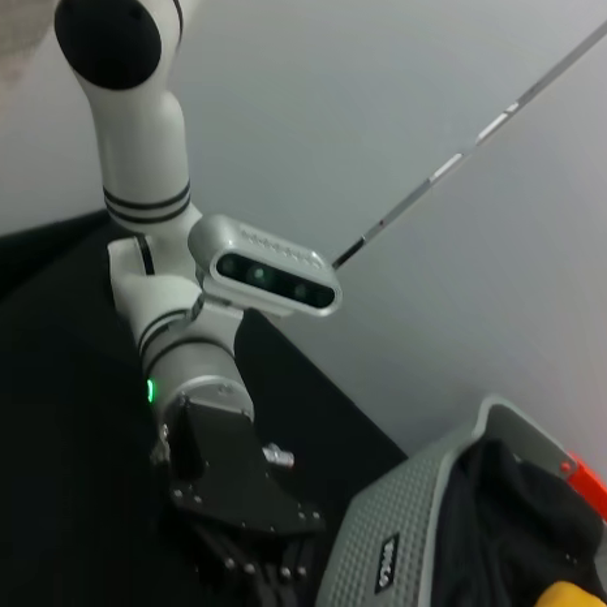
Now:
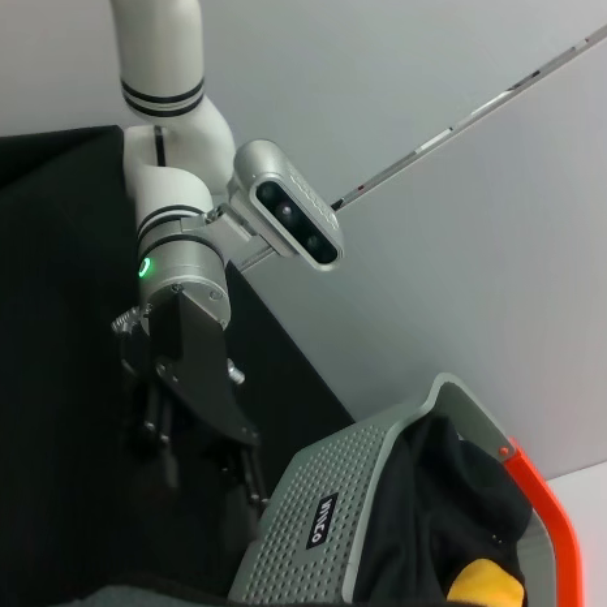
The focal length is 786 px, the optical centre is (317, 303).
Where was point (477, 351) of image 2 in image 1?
[522, 369]
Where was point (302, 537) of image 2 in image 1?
[369, 582]
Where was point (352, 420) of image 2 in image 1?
[403, 454]
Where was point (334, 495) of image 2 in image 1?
[395, 535]
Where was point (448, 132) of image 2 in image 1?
[459, 156]
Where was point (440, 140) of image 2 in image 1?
[453, 165]
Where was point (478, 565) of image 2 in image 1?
[556, 590]
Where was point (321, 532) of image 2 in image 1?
[387, 574]
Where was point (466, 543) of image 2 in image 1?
[540, 568]
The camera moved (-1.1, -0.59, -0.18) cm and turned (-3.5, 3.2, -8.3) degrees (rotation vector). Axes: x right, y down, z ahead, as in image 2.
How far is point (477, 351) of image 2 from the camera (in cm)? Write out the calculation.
In image 1: (522, 369)
Lens distortion: small
With the camera's turn undone = (522, 369) rotated by (3.5, -3.2, 8.3) degrees = (467, 346)
Parallax in x = 467 - 477 = -10 px
Pixels from centre = 467 - 317 = 150 px
Depth = (focal length * move right - pixels from centre * move ahead) / parallax = (786 * (-1.1) - 150 * (-0.18)) / (-10) = (-864.6 - (-27)) / (-10) = -837.6 / (-10) = 83.8 cm
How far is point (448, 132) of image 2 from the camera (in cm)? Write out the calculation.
In image 1: (459, 156)
Lens distortion: small
With the camera's turn undone = (459, 156) rotated by (3.5, -3.2, 8.3) degrees = (439, 127)
Parallax in x = 439 - 448 = -9 px, too small to triangulate
Depth by eye: about 72.9 cm
